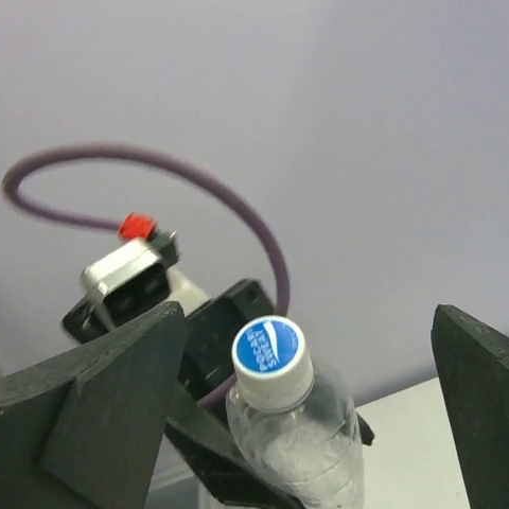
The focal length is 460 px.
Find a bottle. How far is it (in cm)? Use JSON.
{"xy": [291, 405], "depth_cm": 19.3}
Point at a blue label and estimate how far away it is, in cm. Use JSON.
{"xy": [268, 339], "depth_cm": 18.4}
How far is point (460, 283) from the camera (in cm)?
79.3
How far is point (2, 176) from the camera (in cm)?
57.1
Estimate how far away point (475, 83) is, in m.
0.667
